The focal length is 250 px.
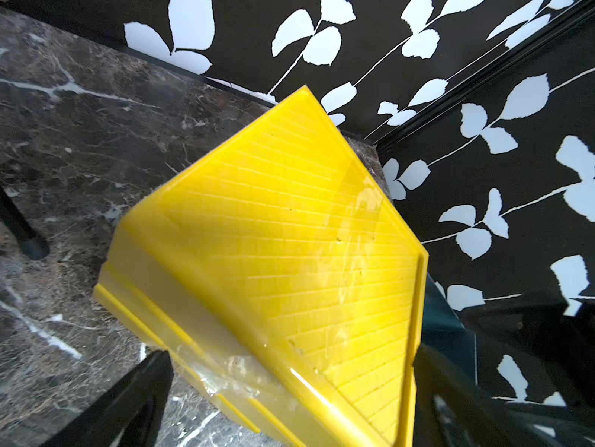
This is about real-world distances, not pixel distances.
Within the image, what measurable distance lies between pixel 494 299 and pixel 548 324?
1.759 ft

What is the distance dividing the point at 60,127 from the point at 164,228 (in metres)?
0.30

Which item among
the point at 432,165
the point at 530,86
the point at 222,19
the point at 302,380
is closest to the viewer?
the point at 302,380

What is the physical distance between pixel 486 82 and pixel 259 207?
806mm

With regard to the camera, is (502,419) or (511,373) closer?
(502,419)

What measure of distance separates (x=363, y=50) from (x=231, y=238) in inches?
21.39

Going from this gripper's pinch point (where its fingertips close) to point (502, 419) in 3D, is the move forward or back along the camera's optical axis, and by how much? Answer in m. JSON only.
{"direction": "back", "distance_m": 0.033}

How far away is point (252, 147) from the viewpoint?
150mm

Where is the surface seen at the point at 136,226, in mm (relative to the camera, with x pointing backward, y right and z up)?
(-100, -66, -1)

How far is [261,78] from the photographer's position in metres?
0.51

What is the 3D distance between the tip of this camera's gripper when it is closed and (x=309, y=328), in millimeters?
45

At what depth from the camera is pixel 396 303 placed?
20.3 centimetres

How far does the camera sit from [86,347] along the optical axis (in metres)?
0.24

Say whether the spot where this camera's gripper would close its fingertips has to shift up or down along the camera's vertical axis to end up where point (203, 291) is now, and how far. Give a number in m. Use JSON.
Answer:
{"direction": "up", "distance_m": 0.020}

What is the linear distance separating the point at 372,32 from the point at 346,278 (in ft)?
1.65

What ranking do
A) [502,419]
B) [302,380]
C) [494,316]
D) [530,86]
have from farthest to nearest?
[530,86] → [494,316] → [302,380] → [502,419]

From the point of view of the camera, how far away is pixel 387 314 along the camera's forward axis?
0.624 feet

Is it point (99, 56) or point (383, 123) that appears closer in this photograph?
point (99, 56)

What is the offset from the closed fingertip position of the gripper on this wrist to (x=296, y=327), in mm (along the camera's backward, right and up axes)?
(-38, 2, -4)

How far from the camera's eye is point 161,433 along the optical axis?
25.6 cm

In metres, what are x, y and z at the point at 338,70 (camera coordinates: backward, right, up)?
(-0.544, 0.088, 0.314)

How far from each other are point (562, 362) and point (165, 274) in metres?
0.29

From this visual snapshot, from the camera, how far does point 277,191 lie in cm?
15.5

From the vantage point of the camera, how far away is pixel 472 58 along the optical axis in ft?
2.00

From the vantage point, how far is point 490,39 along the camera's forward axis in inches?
22.32

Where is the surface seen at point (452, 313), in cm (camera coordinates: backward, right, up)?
(-29.2, 17.5, -9.5)

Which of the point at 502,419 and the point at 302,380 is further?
the point at 302,380
